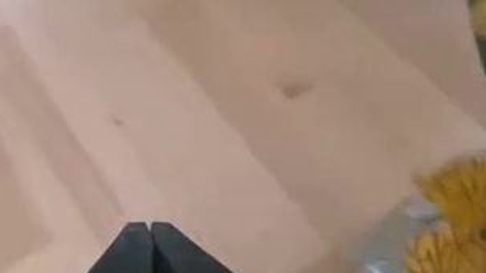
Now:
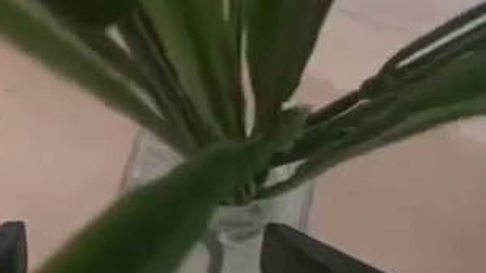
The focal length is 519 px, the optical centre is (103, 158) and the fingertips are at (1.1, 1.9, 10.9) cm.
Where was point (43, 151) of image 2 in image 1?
[351, 158]
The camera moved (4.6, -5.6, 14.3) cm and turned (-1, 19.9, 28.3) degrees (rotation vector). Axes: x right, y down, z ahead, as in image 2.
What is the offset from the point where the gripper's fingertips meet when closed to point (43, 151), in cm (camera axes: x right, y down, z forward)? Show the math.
Same point in image 1: (351, 158)
Lens distortion: small
Without the rotation = (351, 158) rotated by (1, -19.9, -28.3) degrees = (133, 84)
Parallax in x = 133 - 43 = 90 px
Pixels from centre = 133 - 103 = 30 px
Depth = (focal length * move right - pixels from centre * move ahead) / parallax = (519 * 4.6 - 30 * 14.3) / 90 = (2387.4 - 429) / 90 = 1958.4 / 90 = 21.8 cm
Right of the camera = (x - centre x) * depth / focal length = (43 - 103) * 21.8 / 519 = -2.5 cm
Down from the camera = (y - centre y) * depth / focal length = (151 - 158) * 21.8 / 519 = -0.3 cm
From the fingertips = (right, down, depth) - fingertips = (-2.5, -0.3, 21.8) - (1.1, 1.9, 10.9) = (-3.6, -2.2, 10.9) cm
Between the fingers? no
